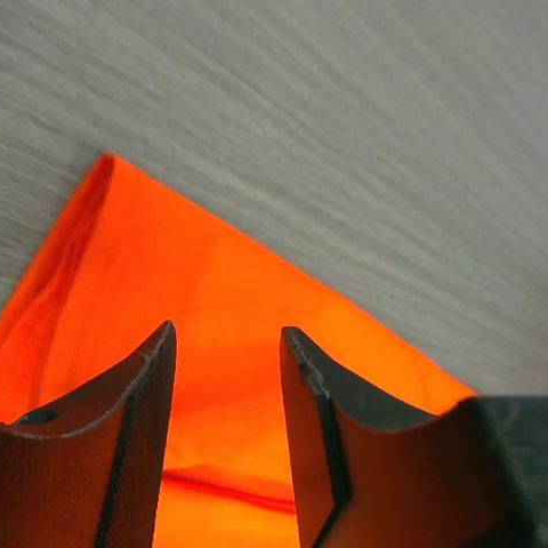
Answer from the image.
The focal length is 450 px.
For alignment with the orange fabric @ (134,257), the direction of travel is left.
